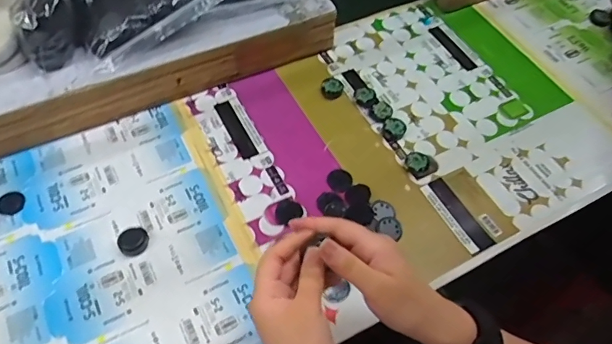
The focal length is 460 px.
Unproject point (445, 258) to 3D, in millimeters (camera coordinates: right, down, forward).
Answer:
(157, 97, 520)

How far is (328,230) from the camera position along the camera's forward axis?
35.0cm

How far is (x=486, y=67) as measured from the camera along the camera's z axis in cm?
65.3

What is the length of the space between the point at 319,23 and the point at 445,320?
433 millimetres

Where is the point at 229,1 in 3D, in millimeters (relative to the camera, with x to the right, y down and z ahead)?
(-99, -220, 594)

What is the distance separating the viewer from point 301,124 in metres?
0.600

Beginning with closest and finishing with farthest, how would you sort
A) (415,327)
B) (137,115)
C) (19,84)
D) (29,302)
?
(415,327), (29,302), (19,84), (137,115)

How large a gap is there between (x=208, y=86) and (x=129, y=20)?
0.428 feet

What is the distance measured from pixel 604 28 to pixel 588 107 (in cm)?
16.5

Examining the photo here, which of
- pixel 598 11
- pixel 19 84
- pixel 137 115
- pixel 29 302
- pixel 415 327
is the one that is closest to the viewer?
pixel 415 327

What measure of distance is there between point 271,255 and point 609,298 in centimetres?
67.8

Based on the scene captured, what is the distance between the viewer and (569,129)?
597 mm

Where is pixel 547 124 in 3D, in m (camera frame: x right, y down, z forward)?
(0.314, -0.061, 0.600)

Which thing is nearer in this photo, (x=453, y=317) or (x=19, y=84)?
(x=453, y=317)

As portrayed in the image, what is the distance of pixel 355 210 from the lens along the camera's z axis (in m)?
0.521

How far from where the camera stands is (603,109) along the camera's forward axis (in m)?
0.627

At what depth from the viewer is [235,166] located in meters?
0.555

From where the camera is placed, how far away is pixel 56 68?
0.537 metres

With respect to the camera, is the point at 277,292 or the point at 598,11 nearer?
the point at 277,292

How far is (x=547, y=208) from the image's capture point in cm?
53.7

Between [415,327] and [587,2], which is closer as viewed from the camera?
[415,327]

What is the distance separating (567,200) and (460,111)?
169 mm

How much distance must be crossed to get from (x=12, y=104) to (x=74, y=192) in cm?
11.8
